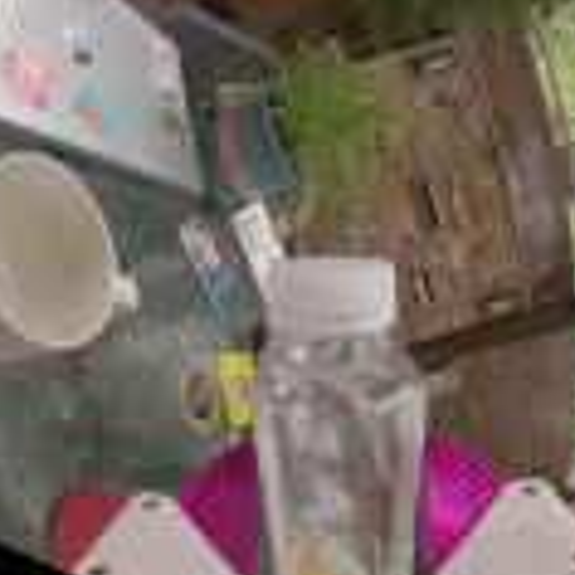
Quick one: depth of point [65, 397]?
(A) 174 millimetres (B) 247 millimetres
B
Please give distance of the stickered laptop at [75, 51] from the white ribbed cup at [21, 250].
(A) 136 millimetres (B) 57 millimetres (C) 211 millimetres (D) 88 millimetres
C
From the camera, how far is point [543, 70]?
(A) 1465 millimetres (B) 4863 millimetres (C) 2669 millimetres
C
What's the depth to the stickered laptop at [75, 51]?
(A) 298 millimetres (B) 644 millimetres (C) 438 millimetres
A
The white ribbed cup at [21, 250] — depth?
(A) 206 millimetres (B) 48 millimetres (C) 99 millimetres
A
